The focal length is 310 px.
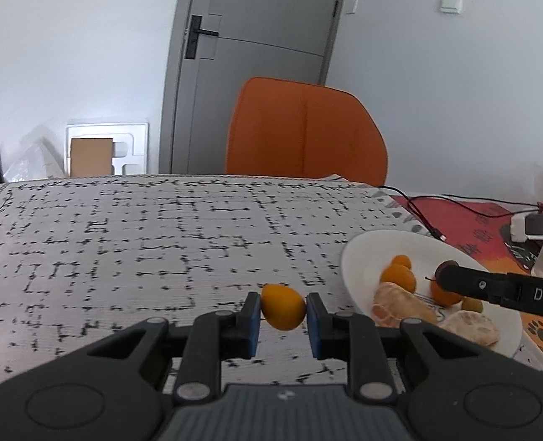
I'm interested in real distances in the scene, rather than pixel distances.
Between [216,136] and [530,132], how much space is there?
4.732ft

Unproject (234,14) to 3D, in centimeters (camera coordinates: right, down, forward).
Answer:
(-19.6, -103.9, 131.8)

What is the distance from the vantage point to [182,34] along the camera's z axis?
1289 mm

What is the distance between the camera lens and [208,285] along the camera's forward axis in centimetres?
26.5

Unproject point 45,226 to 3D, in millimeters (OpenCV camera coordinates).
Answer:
(-260, 5, 290)

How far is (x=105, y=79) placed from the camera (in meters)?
1.283

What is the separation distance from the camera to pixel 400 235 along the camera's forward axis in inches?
13.37

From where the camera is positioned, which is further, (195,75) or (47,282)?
(195,75)

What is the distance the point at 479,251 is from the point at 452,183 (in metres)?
0.571

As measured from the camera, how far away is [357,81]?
54.35 inches

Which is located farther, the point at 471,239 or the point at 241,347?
the point at 471,239

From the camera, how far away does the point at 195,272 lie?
0.275 metres

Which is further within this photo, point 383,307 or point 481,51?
point 481,51

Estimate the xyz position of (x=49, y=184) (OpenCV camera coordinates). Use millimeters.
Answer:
(-334, -56, 380)

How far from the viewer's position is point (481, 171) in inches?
31.46

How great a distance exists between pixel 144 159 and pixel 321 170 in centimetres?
108.9

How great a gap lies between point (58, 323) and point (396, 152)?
123.9 cm

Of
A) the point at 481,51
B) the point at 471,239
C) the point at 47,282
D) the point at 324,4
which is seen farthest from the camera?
the point at 324,4

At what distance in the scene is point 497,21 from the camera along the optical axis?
0.625 m

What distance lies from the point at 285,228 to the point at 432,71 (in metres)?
0.977

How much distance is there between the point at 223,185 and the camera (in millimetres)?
463

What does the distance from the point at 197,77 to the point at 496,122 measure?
133.9cm

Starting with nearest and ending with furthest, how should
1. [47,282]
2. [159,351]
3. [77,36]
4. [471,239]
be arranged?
[159,351] → [47,282] → [471,239] → [77,36]
